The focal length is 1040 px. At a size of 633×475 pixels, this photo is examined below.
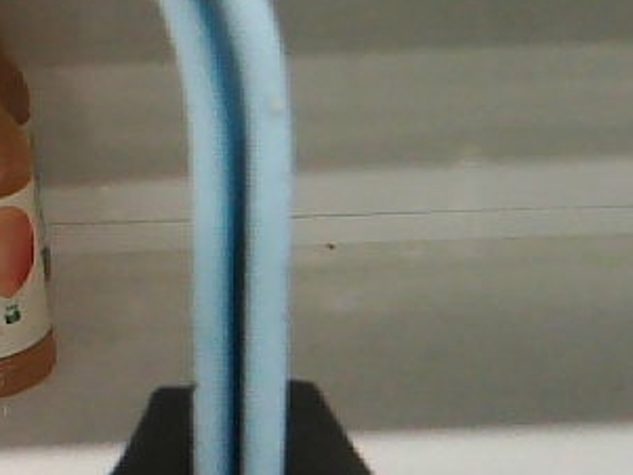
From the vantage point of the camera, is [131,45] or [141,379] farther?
[131,45]

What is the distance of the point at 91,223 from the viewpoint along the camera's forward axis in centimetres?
68.8

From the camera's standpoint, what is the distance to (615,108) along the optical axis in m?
0.652

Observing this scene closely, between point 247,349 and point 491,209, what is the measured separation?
58.5 centimetres

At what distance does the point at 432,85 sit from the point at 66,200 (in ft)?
0.825

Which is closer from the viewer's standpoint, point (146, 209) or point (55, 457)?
point (55, 457)

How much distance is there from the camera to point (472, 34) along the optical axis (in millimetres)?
625

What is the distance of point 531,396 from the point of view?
52.3 cm

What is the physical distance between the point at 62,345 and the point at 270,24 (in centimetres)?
51.6

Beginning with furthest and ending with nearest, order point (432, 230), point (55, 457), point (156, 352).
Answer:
1. point (432, 230)
2. point (156, 352)
3. point (55, 457)

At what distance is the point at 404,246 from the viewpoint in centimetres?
65.8

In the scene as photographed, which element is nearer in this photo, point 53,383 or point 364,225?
point 53,383

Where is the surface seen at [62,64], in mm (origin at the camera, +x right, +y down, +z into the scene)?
(-159, -109, 635)

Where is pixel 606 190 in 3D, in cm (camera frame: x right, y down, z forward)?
(18.3, -3.0, 66.9)

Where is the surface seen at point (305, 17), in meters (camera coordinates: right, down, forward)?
(-0.006, -0.131, 0.611)

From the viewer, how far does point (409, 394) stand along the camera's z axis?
0.529 m

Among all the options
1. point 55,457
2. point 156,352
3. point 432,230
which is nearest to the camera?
point 55,457

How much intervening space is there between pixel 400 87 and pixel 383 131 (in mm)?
30

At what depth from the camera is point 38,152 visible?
25.94 inches

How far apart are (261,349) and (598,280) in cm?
53.8

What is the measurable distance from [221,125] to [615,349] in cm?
48.9

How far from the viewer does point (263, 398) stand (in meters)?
0.103

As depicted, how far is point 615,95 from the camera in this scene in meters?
0.648
